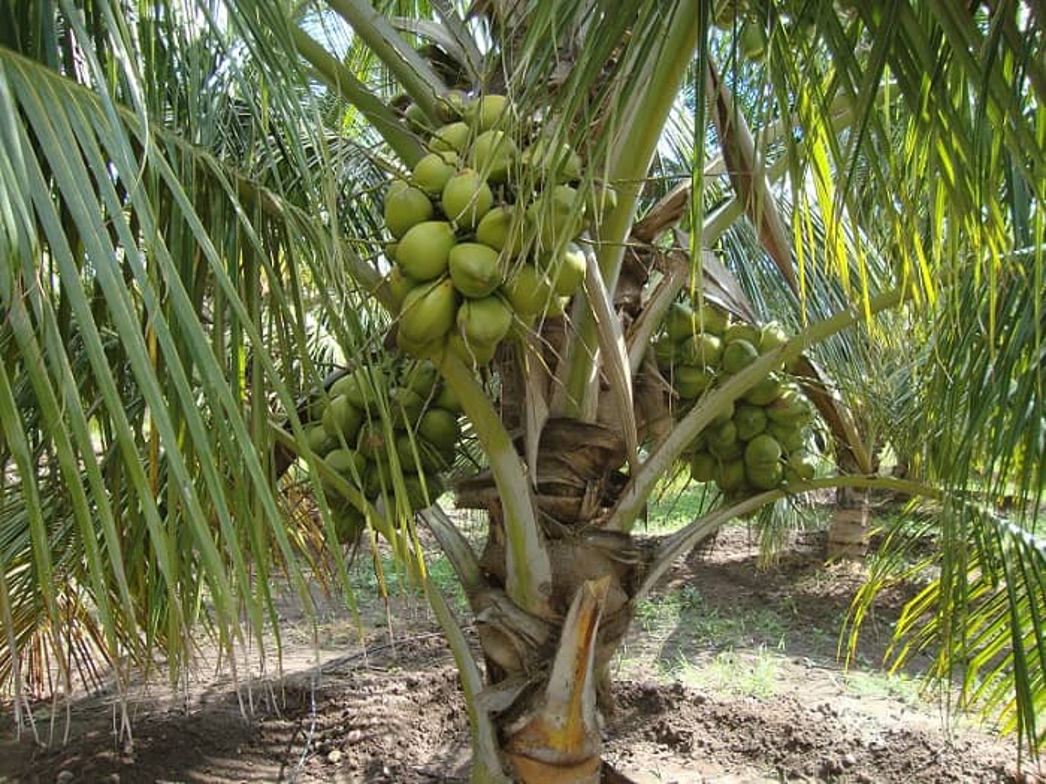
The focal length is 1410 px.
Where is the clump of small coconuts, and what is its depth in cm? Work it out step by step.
Pixel: (483, 229)
Opposite edges: (453, 351), (513, 106)
Span in the image = sqrt((513 - 453)^2 + (351 - 106)^2) = 252 px
Real span: about 82.0 cm
Depth = focal length * real span / span in the image = 1410 * 82.0 / 252 = 458.8 cm
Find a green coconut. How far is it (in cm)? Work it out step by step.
Pixel: (556, 217)
Opposite edges: (543, 250), (568, 185)
Span in the image = sqrt((568 - 543)^2 + (250 - 185)^2) = 70 px
Real span: about 21.7 cm
Depth = focal length * real span / span in the image = 1410 * 21.7 / 70 = 437.1 cm
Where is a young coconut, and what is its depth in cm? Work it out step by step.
Pixel: (428, 311)
Opposite edges: (407, 338), (452, 281)
Span in the image = sqrt((452 - 407)^2 + (338 - 281)^2) = 73 px
Real span: about 23.5 cm
Depth = focal length * real span / span in the image = 1410 * 23.5 / 73 = 453.9 cm
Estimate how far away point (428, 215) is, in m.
4.709
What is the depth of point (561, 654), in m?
6.019
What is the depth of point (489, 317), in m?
4.559
